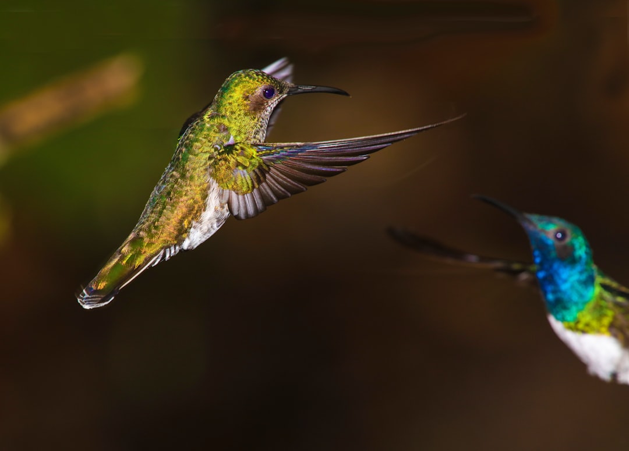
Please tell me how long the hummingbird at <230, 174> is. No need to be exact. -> 11 centimetres
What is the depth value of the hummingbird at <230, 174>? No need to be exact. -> 28 centimetres
